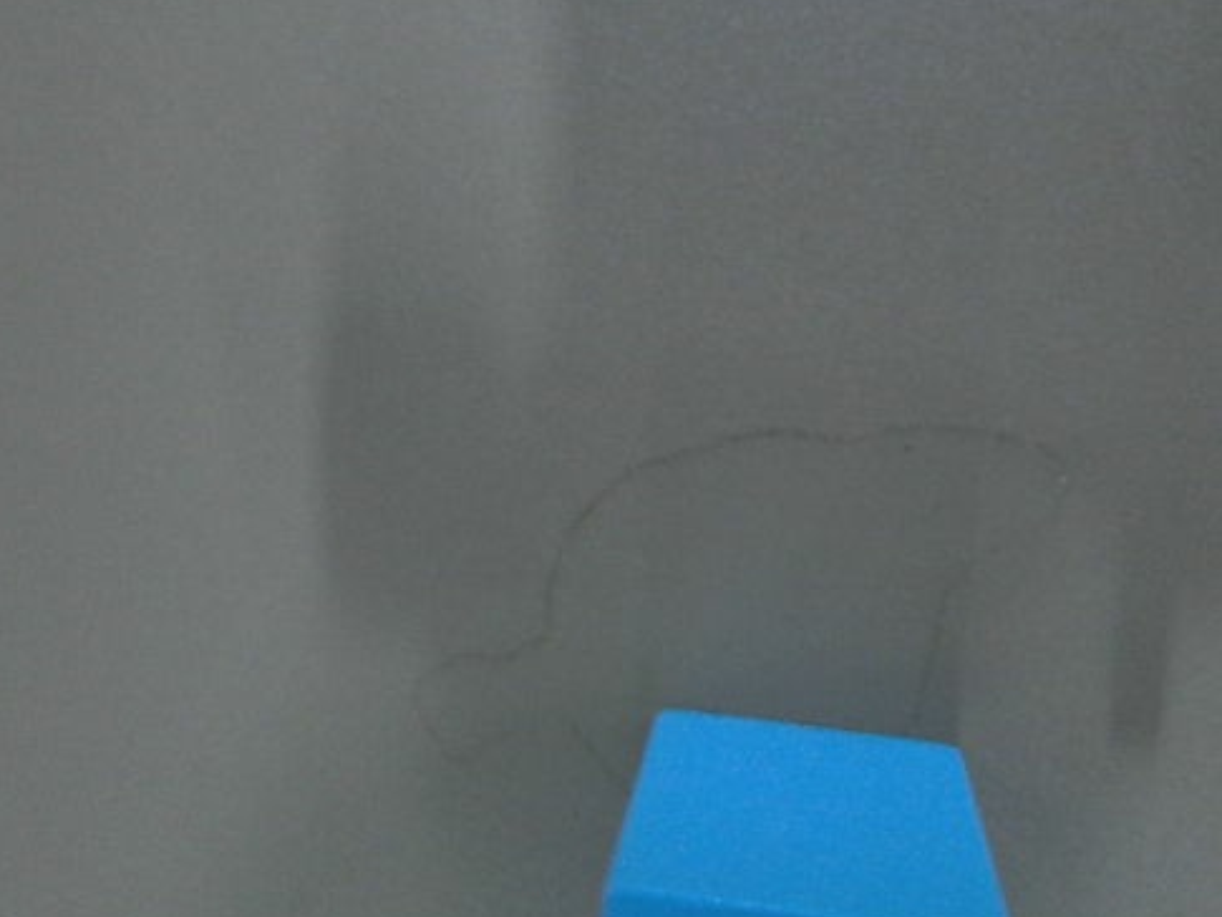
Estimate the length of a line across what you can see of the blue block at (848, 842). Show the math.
True size ≈ 4.8 cm
Opposite edges: (621, 842), (986, 842)
Size in pixels = 986 − 621 = 365 px
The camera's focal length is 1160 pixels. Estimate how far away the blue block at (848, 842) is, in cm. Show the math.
Distance = focal length × true size ÷ size in pixels = 1160 × 4.8 ÷ 365 = 15.3 cm
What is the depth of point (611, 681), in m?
0.187
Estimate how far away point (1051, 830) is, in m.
0.187
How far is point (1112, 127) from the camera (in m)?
0.172
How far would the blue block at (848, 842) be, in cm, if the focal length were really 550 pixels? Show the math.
Distance = focal length × true size ÷ size in pixels = 550 × 4.8 ÷ 365 = 7.2 cm
